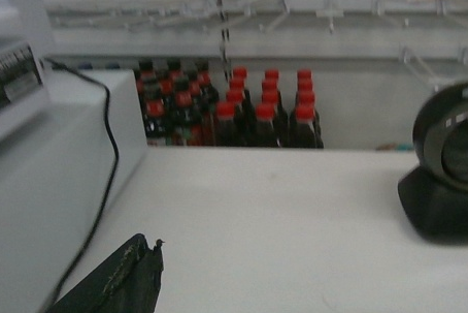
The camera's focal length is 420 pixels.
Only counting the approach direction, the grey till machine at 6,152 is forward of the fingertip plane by 18.9 centimeters.
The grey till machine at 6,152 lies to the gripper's left.
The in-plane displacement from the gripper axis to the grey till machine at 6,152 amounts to 20.9 centimeters to the left and 9.0 centimeters down.
